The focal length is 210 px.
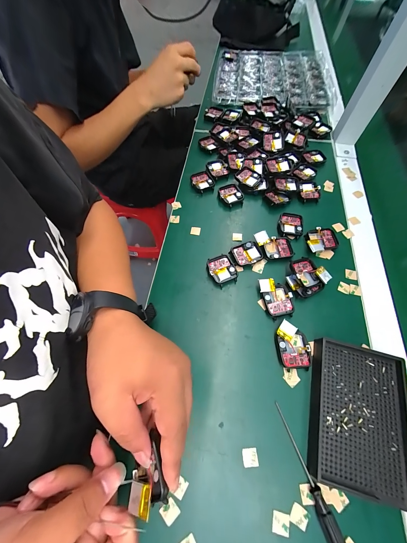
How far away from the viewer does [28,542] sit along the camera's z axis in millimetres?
136

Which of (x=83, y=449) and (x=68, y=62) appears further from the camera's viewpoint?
(x=68, y=62)

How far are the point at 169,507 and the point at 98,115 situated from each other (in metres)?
0.630

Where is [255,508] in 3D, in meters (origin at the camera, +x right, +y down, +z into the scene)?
(0.051, 0.231, 0.207)

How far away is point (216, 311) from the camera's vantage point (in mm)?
295

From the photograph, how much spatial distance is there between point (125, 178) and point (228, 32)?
1.707 feet

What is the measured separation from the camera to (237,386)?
252 millimetres

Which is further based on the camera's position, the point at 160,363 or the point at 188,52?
the point at 188,52

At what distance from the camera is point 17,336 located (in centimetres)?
15.3

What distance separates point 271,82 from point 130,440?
29.48 inches

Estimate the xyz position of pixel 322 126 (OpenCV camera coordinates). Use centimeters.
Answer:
(25.6, -31.2, 45.7)

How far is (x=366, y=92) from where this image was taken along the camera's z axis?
0.367m

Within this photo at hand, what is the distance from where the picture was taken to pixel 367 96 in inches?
14.67

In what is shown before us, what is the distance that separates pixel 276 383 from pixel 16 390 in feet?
0.827

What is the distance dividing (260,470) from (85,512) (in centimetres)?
16.1

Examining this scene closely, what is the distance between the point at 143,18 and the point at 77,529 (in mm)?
974

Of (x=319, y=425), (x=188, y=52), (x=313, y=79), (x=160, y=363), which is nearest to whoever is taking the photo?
(x=160, y=363)

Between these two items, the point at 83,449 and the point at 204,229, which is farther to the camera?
the point at 204,229

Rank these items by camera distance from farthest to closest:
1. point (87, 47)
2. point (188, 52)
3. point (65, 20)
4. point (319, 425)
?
point (188, 52)
point (87, 47)
point (65, 20)
point (319, 425)

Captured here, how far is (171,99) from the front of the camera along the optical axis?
0.438 metres

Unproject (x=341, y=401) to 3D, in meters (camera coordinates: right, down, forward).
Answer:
(0.151, 0.143, 0.233)

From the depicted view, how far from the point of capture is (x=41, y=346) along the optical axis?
173 mm

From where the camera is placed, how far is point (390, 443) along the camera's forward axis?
0.216m
